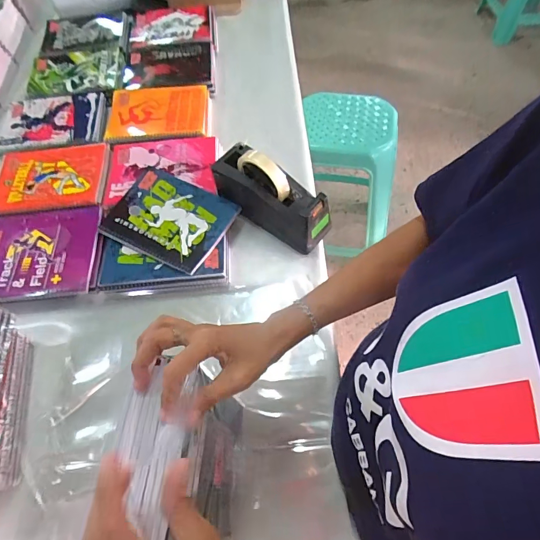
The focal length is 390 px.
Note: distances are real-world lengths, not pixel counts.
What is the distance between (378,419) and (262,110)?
80.7cm

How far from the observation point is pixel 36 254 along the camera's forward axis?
614 millimetres

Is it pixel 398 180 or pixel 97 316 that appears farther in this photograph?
pixel 398 180

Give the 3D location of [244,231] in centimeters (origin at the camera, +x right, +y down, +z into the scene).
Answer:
(-4.2, -6.4, 64.5)

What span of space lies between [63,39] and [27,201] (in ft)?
1.559

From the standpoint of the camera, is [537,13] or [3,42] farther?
[537,13]

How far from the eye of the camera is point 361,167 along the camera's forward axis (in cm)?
106.8

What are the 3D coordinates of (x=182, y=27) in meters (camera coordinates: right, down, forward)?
(-0.194, -0.541, 0.861)

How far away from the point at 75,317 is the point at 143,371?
0.301m

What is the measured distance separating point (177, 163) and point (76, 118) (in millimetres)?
251

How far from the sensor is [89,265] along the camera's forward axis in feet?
1.978

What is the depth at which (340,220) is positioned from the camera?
5.072 feet

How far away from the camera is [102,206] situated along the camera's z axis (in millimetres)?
657

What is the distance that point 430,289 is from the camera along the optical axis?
10.65 inches

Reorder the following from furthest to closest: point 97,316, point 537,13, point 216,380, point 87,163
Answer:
point 537,13
point 87,163
point 97,316
point 216,380

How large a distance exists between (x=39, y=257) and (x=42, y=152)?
232mm

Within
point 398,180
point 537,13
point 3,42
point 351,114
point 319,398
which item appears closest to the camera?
point 319,398

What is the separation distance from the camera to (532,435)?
187mm

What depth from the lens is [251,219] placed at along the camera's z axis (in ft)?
2.094

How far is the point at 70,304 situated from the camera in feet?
1.925

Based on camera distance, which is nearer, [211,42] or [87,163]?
[87,163]

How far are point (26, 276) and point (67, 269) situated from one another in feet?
0.202

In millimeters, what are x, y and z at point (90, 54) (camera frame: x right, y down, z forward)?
(-385, -465, 843)
